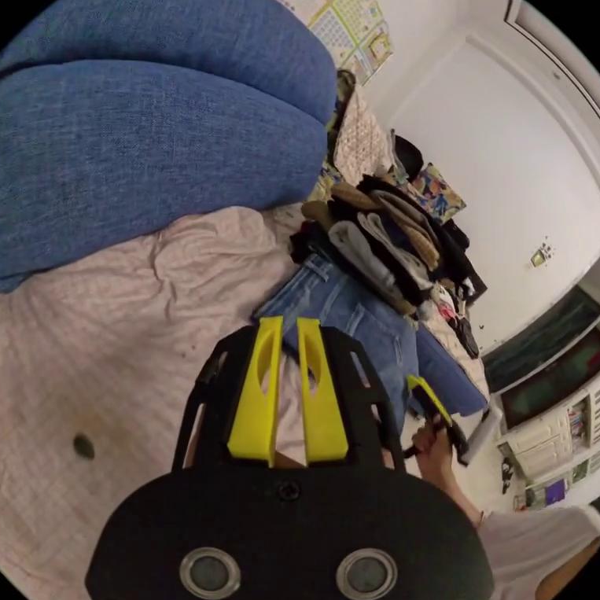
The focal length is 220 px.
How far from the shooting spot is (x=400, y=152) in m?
2.129

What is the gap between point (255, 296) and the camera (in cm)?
45.9

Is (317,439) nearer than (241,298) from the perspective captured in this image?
Yes

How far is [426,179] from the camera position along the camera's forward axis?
203.8 cm

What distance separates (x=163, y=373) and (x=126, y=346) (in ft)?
0.234

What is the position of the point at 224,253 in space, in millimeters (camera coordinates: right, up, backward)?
(-172, 108, -487)

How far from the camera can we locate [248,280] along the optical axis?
1.570 feet

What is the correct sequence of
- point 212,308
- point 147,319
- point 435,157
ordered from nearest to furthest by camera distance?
point 147,319 < point 212,308 < point 435,157

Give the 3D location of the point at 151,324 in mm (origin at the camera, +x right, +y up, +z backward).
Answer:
(-234, -34, -300)

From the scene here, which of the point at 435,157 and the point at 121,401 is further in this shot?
the point at 435,157

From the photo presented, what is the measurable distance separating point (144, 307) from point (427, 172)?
281.5 cm

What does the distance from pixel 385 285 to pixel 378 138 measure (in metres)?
1.655

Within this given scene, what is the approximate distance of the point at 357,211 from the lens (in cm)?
47.9

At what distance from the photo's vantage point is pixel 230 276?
461 mm

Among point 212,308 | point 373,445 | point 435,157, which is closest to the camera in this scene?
point 373,445

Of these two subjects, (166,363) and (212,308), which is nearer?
(166,363)

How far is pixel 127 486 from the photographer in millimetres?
144

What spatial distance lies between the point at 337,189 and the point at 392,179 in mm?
2051

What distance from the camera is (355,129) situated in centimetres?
114.7

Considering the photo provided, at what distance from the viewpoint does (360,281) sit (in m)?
0.529

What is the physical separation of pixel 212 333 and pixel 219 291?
0.338 feet

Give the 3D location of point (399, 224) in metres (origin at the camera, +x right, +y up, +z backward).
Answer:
(0.212, 0.163, -0.434)
